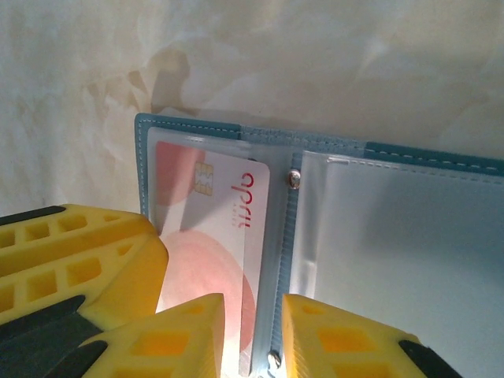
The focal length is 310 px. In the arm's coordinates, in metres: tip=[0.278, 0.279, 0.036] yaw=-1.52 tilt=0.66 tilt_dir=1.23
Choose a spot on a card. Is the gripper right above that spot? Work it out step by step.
Card: at (213, 220)
Where the gripper would land: (286, 283)
Error right in the image ≈ -0.026 m
Error up in the image ≈ 0.020 m
Image right, in the arm's axes = (cos(yaw), sin(yaw)) = (cos(-1.52), sin(-1.52)) = (0.051, -0.999)
Image up, in the arm's axes = (-sin(yaw), cos(yaw)) = (0.999, 0.051)
Move = error right * image right + error up * image up = -0.026 * (0.051, -0.999) + 0.020 * (0.999, 0.051) = (0.019, 0.027) m
Target = tip + move = (0.278, 0.279) + (0.019, 0.027) = (0.297, 0.306) m
Length of the move = sqrt(0.019^2 + 0.027^2) = 0.033 m
Lined up (within 0.02 m)? 0.033 >= 0.02, so no
